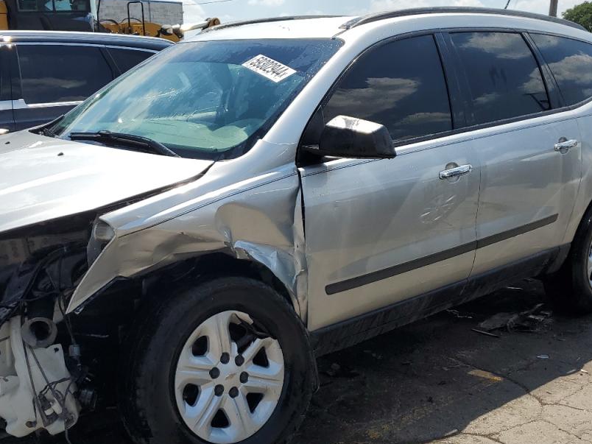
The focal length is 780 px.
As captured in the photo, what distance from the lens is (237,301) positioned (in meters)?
3.07

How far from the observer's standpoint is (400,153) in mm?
3756

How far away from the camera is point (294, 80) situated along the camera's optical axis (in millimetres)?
3583

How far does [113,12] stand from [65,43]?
1188 inches

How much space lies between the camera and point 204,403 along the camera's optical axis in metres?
3.05

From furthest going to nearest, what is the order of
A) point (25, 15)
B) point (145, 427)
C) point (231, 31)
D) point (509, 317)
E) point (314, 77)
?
point (25, 15)
point (509, 317)
point (231, 31)
point (314, 77)
point (145, 427)

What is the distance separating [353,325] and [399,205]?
2.00ft

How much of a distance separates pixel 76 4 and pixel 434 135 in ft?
28.2

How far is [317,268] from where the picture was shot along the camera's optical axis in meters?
3.41

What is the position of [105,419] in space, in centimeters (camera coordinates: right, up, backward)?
(-90, -93, -362)

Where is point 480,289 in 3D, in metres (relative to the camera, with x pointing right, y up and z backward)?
(1.03, -0.38, -4.40)

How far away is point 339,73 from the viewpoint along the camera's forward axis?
3.61 meters

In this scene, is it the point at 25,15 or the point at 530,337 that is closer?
the point at 530,337

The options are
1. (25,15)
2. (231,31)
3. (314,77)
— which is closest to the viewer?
(314,77)

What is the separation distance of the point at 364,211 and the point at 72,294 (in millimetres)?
1373

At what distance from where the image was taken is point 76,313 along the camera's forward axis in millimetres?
2924

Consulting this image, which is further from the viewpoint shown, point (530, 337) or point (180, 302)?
point (530, 337)

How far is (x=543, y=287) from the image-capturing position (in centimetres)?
582

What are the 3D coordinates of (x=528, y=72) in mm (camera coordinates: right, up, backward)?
(1363, 878, -4668)

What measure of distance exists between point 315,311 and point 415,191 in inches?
30.7

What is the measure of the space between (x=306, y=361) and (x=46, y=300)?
3.66 ft

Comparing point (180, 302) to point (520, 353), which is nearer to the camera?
point (180, 302)

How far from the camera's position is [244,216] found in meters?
3.14
